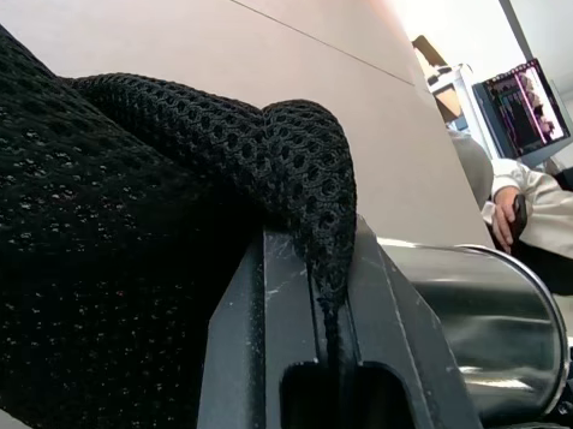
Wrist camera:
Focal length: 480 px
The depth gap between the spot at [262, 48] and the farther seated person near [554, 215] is 76.2cm.
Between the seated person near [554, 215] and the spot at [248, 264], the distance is 116.6cm.
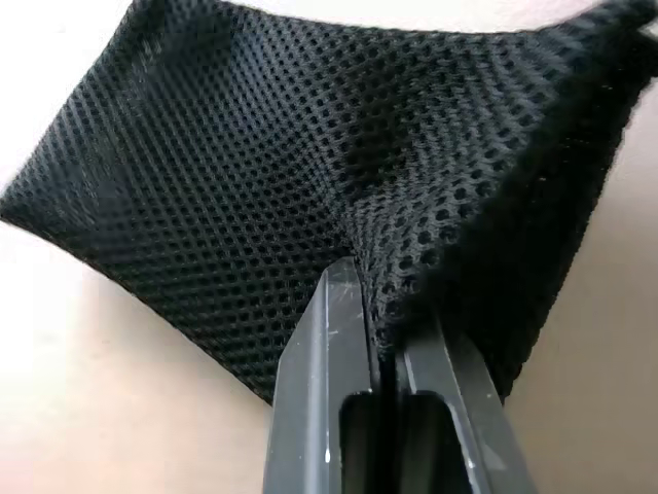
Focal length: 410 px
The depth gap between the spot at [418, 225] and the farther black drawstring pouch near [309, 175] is 3.8cm.
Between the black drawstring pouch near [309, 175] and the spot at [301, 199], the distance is 0.6cm.
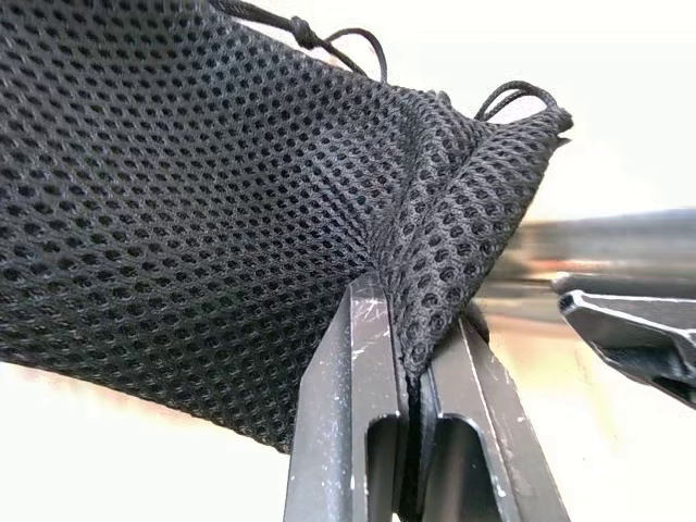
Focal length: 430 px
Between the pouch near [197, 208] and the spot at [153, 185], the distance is 1.1cm.
